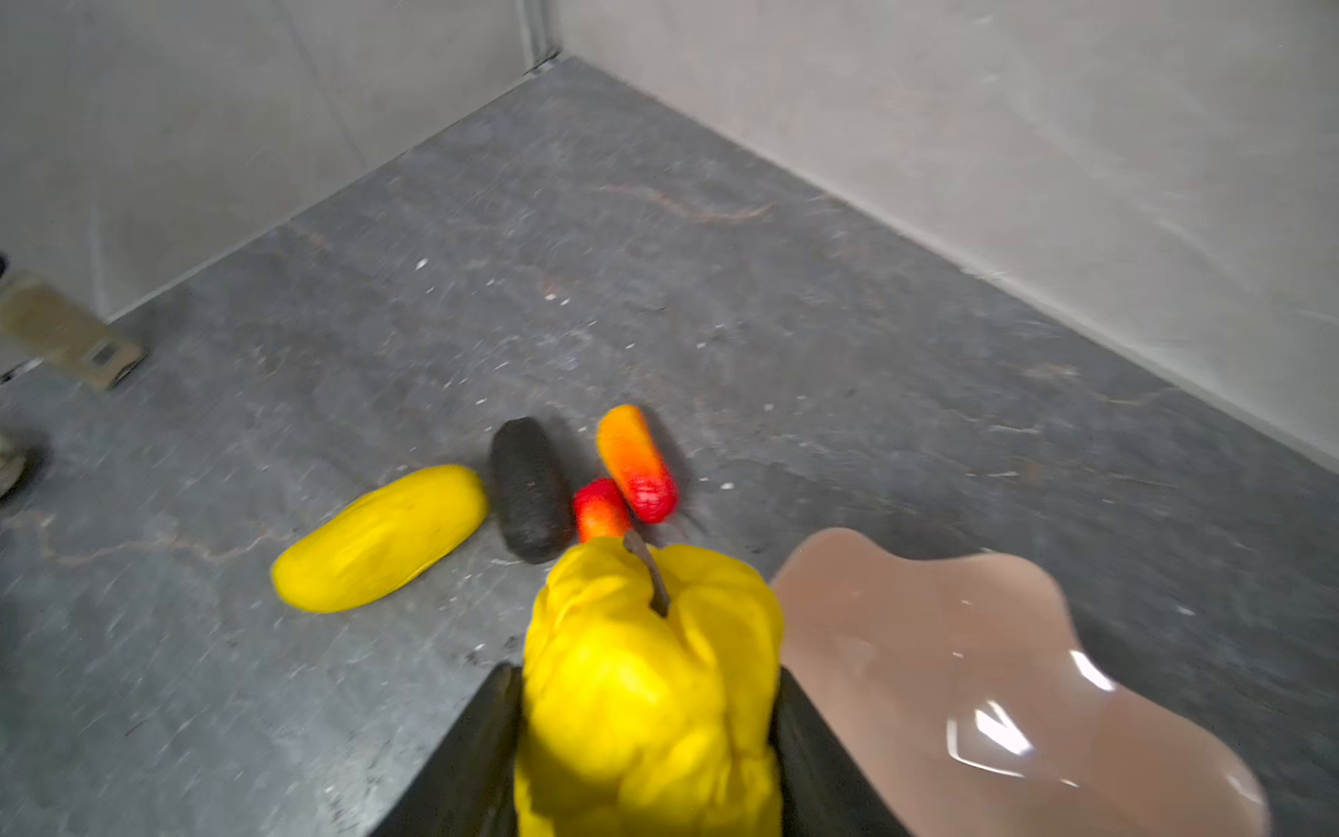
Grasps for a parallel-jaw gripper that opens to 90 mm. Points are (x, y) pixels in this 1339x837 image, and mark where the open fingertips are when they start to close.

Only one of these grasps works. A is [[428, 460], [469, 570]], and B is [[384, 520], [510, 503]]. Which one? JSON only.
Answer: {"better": "A", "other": "finger_hits_object"}

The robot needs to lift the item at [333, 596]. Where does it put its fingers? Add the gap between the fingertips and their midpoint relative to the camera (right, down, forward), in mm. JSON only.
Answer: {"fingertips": [[375, 486], [428, 597]], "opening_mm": 85, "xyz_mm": [-160, 74, 303]}

